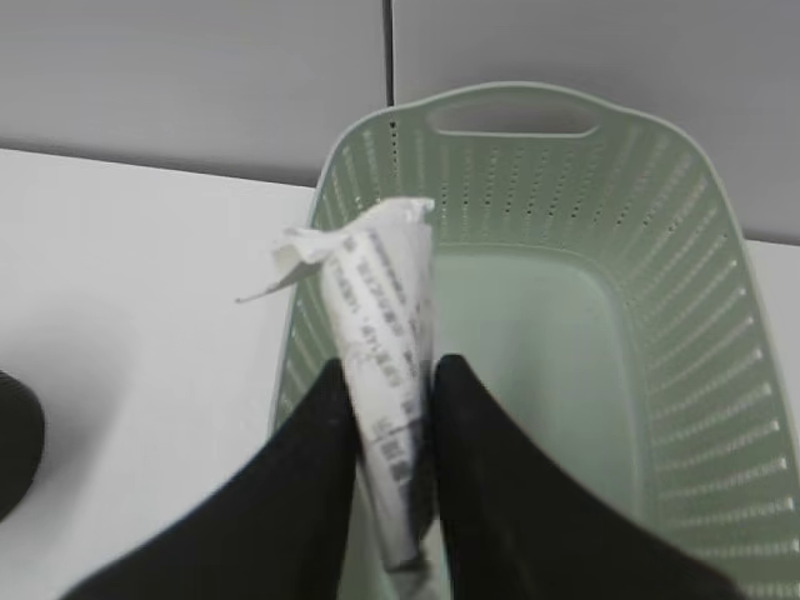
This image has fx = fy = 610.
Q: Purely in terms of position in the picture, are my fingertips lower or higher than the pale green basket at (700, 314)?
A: The fingertips are lower in the picture.
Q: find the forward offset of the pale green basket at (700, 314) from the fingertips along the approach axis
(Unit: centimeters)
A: 11.0 centimetres or so.
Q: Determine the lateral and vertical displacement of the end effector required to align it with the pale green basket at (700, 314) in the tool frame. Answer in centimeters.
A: Go 12.1 centimetres right and 4.0 centimetres down.
